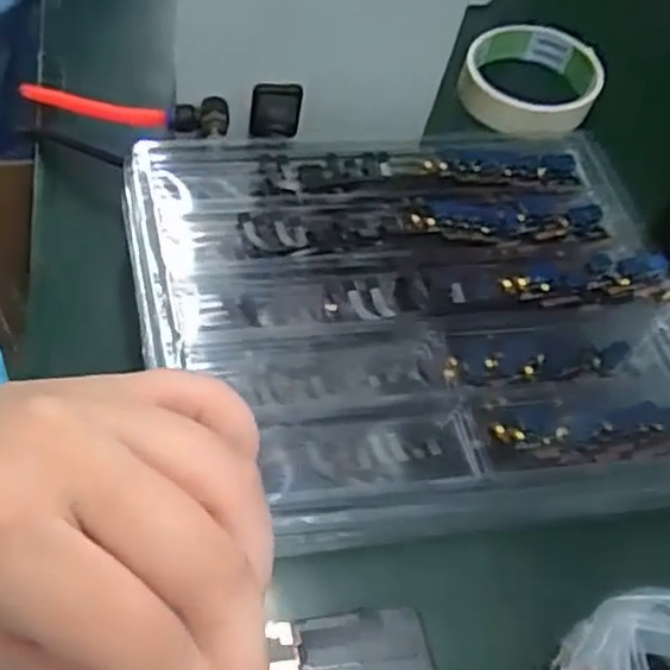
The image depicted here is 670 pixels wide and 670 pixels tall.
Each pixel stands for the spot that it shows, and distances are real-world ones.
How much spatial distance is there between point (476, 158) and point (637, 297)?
11.9cm

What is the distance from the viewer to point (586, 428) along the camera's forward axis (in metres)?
0.370

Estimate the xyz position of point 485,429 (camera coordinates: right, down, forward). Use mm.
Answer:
(66, 49, 351)

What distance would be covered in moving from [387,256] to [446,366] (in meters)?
0.065

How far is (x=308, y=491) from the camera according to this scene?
0.318 meters

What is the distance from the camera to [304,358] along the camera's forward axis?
1.150ft

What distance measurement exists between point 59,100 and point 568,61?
1.151 feet

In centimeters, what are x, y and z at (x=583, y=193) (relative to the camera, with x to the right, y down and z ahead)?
(13.0, -7.0, 45.9)

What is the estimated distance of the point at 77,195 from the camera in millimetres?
472

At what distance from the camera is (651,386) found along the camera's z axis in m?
0.387

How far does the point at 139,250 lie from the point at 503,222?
7.69 inches

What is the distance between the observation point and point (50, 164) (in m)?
0.464

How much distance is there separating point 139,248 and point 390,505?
0.616 feet

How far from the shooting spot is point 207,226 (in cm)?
38.9

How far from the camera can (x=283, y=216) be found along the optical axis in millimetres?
395

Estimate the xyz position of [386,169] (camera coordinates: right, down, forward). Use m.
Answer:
(0.021, -0.085, 0.437)

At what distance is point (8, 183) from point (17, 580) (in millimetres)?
678

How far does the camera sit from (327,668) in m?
0.271
